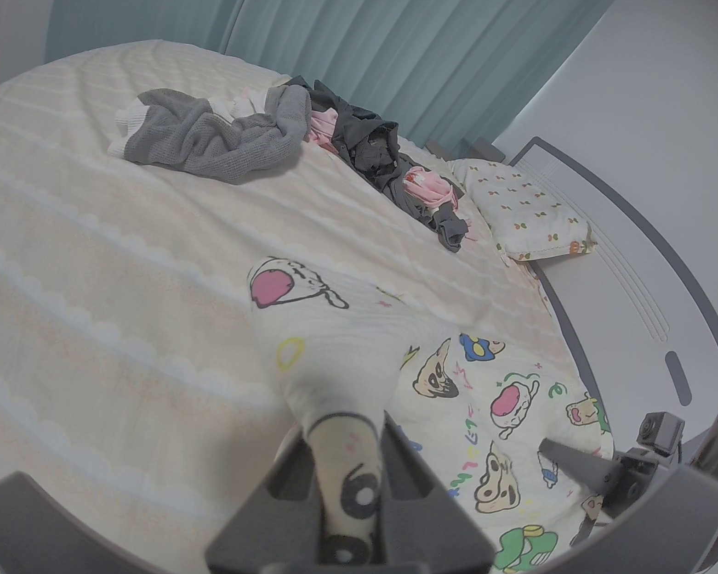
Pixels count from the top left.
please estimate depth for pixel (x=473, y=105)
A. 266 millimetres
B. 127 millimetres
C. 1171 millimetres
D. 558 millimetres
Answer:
C. 1171 millimetres
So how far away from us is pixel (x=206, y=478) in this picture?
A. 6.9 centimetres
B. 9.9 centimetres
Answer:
B. 9.9 centimetres
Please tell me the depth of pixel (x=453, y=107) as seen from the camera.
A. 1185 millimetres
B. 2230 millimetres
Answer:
A. 1185 millimetres
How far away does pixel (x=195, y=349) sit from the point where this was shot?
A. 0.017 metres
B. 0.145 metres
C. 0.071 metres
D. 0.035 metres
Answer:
B. 0.145 metres
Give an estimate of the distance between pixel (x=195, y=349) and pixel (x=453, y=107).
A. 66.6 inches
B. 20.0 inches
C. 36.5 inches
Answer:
A. 66.6 inches
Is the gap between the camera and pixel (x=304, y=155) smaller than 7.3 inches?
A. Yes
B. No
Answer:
B. No
